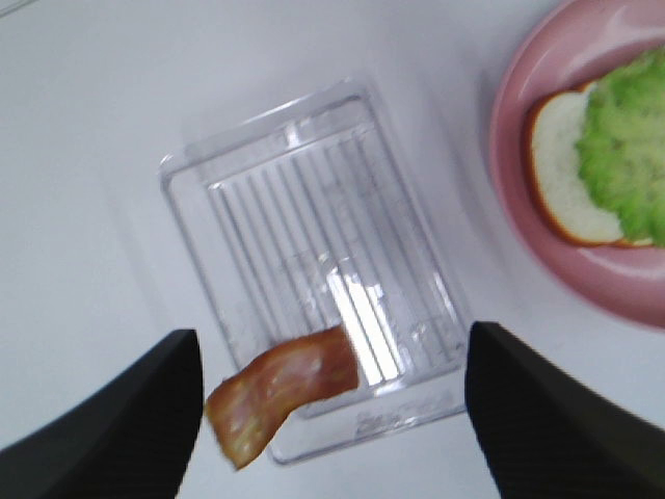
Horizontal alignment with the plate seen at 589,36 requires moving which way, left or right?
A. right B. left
A
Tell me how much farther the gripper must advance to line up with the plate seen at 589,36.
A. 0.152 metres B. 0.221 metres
B
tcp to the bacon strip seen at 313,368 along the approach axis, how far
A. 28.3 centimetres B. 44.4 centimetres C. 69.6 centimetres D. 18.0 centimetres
D
